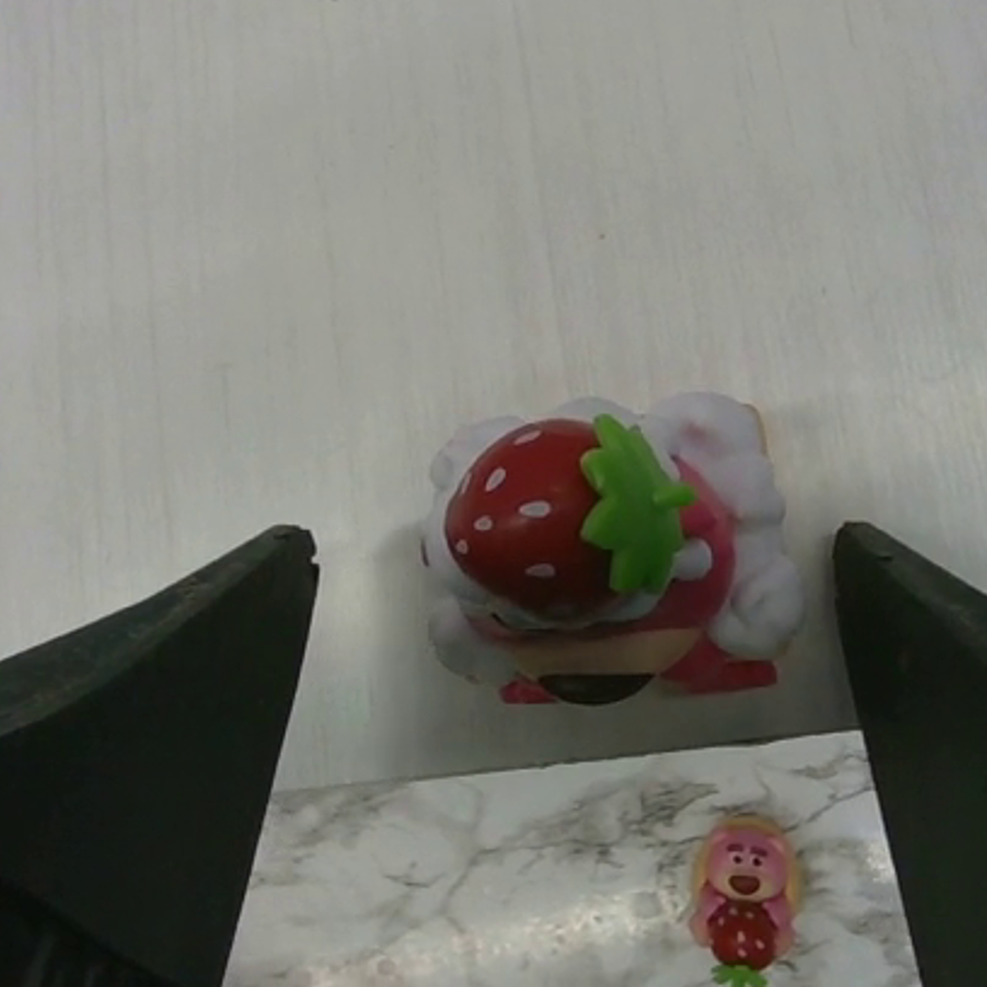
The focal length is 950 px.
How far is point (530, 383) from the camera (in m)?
0.17
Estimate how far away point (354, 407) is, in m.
0.17
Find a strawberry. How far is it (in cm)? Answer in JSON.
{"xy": [743, 932], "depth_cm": 42.5}
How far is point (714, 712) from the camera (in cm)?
15.4
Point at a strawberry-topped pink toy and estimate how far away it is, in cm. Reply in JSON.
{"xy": [605, 552], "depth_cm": 9.0}
